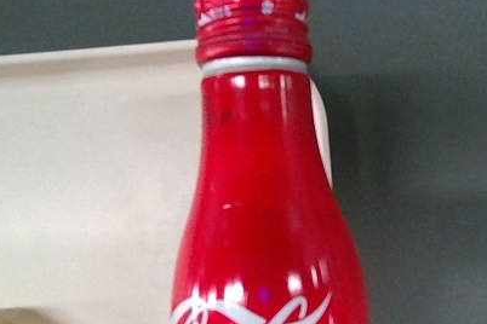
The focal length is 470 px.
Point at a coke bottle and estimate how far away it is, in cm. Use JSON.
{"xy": [265, 302], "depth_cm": 9.8}
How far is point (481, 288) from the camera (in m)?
0.194
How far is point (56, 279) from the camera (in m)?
0.190
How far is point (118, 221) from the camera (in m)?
0.190
